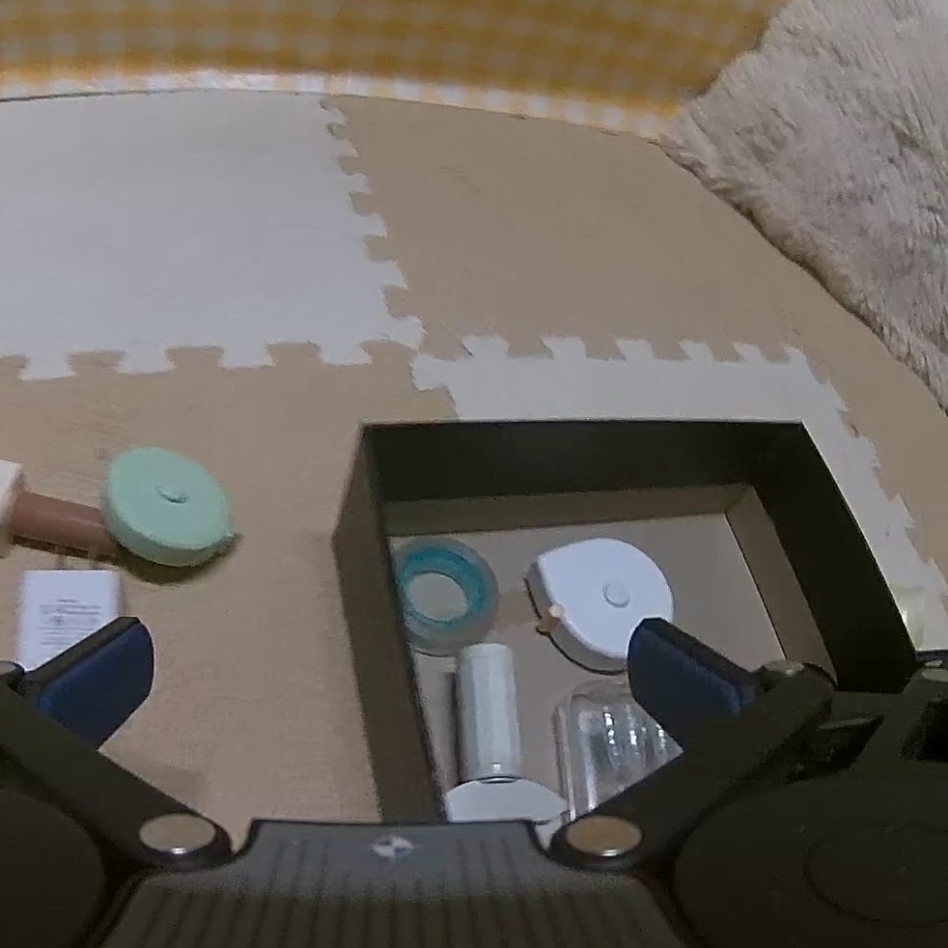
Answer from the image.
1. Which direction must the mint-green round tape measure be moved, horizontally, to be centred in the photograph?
right
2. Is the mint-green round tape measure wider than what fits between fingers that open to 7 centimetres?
no
